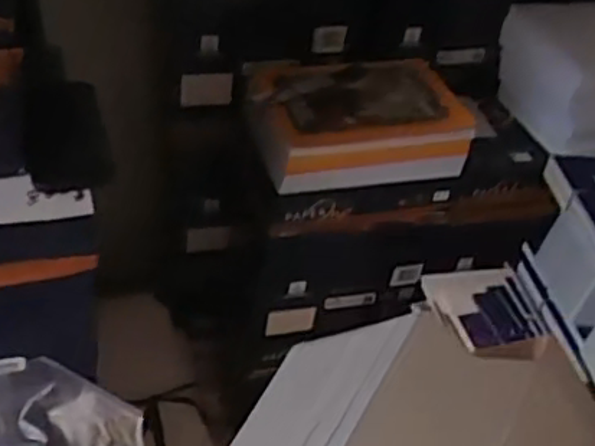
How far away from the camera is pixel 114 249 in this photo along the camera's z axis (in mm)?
1454

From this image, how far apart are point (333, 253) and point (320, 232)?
0.07m

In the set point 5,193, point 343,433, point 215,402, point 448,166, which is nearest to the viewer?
point 343,433

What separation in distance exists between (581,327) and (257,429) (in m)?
0.75

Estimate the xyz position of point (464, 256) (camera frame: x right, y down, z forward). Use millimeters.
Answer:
(289, 58, 1405)

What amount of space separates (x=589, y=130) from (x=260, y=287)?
26.46 inches

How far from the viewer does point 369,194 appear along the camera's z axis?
1253 mm

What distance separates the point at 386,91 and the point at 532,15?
32.5 cm

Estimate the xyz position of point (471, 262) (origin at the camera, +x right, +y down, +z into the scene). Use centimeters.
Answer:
(30.4, 6.9, 141.7)

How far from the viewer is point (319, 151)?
3.772ft

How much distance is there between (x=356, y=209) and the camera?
1264 millimetres

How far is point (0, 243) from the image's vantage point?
0.79 metres

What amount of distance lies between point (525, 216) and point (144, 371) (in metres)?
0.77

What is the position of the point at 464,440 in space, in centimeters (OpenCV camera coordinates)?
(8.7, 11.3, 42.3)

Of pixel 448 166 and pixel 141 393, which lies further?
pixel 141 393

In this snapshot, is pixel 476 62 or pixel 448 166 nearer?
pixel 448 166

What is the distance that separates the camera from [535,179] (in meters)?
1.32

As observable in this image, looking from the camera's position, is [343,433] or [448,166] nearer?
[343,433]

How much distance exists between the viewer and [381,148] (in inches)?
46.95

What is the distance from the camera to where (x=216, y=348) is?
1651 mm

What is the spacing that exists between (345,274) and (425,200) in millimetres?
186

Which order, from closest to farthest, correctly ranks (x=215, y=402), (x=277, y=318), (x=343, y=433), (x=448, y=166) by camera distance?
(x=343, y=433) < (x=448, y=166) < (x=277, y=318) < (x=215, y=402)

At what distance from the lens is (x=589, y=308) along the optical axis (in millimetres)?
1006
